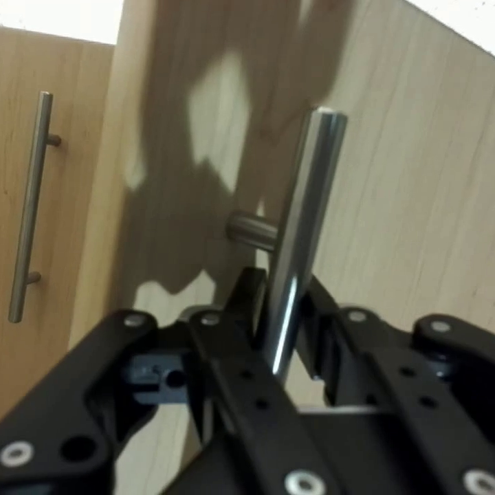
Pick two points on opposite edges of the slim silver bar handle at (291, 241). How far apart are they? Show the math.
Real size: about 1.1 cm
Edge pixels: (277, 238), (316, 247)
Size in the image = sqrt((316 - 277)^2 + (247 - 238)^2) = 40 px
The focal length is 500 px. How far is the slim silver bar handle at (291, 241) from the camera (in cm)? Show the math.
Depth = focal length * real size / size in the image = 500 * 1.1 / 40 = 13.8 cm
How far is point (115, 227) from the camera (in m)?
0.140
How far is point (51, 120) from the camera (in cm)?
45.0
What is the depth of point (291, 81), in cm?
16.2
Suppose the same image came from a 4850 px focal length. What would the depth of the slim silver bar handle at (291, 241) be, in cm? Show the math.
Depth = focal length * real size / size in the image = 4850 * 1.1 / 40 = 133.4 cm
